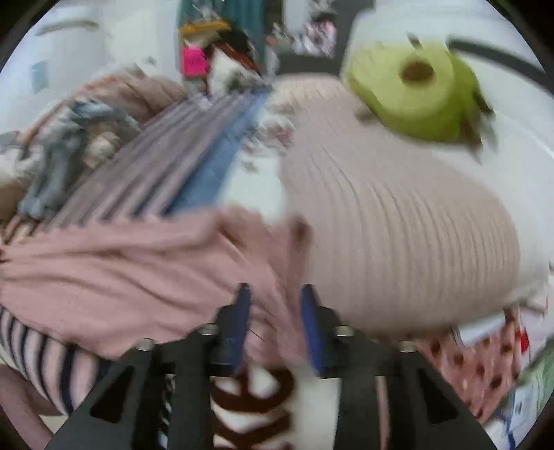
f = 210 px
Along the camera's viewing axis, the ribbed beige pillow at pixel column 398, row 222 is 15.9cm out.
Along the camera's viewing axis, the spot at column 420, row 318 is 13.8cm out.
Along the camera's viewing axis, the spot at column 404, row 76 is 28.6cm out.
